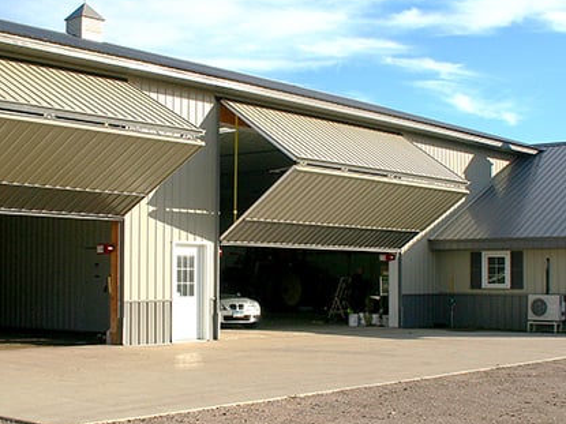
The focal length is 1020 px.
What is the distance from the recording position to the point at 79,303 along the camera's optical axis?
2185 cm

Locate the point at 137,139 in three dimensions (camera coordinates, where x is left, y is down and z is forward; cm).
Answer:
(249, -124, 1733)

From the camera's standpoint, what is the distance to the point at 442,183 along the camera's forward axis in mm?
24667

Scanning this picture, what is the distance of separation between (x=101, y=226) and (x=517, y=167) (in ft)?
48.7

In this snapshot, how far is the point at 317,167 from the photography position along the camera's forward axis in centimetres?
2051

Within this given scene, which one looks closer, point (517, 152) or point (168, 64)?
point (168, 64)

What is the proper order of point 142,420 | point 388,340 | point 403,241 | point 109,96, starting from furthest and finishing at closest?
point 403,241 → point 388,340 → point 109,96 → point 142,420

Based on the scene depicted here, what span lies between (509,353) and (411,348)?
198 cm

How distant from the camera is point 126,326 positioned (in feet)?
62.4

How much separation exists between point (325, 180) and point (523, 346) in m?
5.15

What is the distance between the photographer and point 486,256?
1060 inches

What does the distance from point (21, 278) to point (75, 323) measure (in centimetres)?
236

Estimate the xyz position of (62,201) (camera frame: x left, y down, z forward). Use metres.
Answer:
(3.93, -0.19, 18.02)

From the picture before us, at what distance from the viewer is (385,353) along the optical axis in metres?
18.4

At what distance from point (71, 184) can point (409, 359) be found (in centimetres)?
653

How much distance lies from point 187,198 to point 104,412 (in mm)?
10186

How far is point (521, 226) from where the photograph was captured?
26.2 m

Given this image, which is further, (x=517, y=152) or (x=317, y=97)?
(x=517, y=152)

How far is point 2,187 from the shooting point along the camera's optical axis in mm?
16817

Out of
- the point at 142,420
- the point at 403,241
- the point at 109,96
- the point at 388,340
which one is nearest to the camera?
the point at 142,420

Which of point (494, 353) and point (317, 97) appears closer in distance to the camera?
point (494, 353)

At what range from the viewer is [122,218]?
1902 centimetres

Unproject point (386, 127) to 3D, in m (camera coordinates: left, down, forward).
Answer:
(-2.58, -2.11, 25.47)
